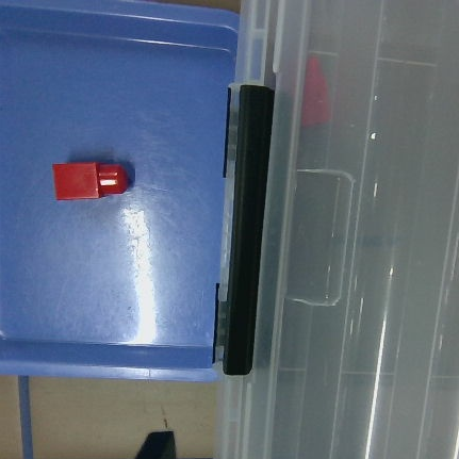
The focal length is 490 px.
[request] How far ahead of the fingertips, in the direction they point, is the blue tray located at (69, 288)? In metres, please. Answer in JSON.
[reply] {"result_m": 0.311}
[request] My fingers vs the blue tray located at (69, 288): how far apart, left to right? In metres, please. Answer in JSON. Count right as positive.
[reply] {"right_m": -0.224}
